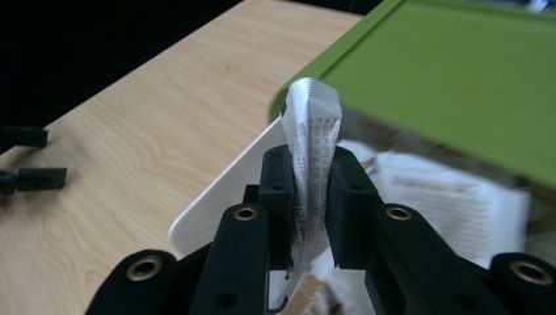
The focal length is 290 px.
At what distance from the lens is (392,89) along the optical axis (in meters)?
0.14

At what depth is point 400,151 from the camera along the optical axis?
150mm

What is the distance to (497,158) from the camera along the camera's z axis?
0.10 metres

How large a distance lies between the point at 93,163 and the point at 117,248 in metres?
0.12

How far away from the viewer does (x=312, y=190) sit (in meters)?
0.09

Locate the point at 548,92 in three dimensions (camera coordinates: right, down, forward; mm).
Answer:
(120, -29, 125)

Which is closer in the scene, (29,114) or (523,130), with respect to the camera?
(523,130)

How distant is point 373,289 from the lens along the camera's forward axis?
7.1 centimetres

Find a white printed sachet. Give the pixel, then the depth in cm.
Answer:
(314, 131), 8.7 cm

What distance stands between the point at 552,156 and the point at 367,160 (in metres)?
0.08

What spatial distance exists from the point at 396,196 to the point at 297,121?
83 millimetres

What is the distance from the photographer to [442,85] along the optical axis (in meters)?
0.14

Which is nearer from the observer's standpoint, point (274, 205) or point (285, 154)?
point (274, 205)

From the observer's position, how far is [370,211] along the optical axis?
0.247 feet

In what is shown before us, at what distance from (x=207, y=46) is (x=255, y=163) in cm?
36.3

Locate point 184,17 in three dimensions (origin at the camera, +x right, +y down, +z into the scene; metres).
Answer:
(-0.218, -0.331, 0.666)

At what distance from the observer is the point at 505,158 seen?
10.4 cm

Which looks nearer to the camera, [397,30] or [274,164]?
[274,164]

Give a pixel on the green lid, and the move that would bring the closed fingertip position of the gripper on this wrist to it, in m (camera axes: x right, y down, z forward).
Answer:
(458,72), offset (0.083, -0.051, 0.030)
